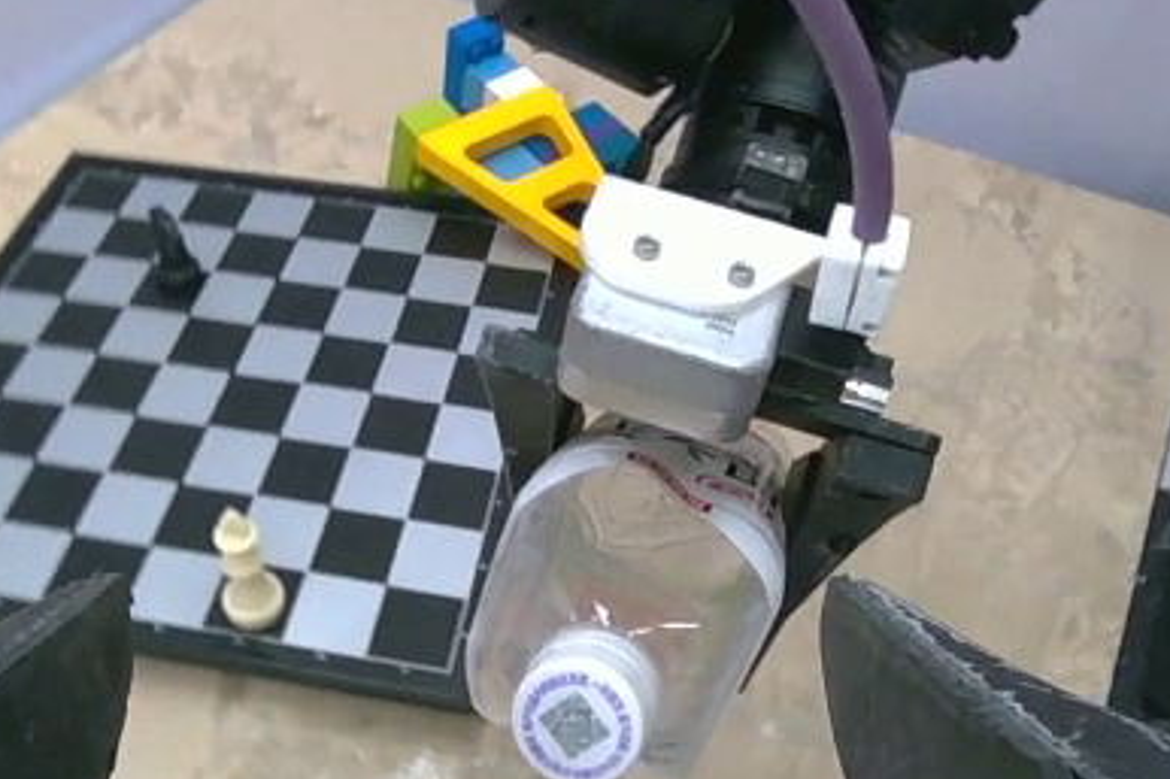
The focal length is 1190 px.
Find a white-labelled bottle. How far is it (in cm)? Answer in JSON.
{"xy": [635, 580], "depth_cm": 29.4}
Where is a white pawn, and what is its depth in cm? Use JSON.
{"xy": [247, 571], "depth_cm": 46.8}
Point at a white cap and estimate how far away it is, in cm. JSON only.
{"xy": [583, 719], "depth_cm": 25.0}
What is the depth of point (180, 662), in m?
0.487
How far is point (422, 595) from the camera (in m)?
0.505
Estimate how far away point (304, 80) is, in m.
0.803
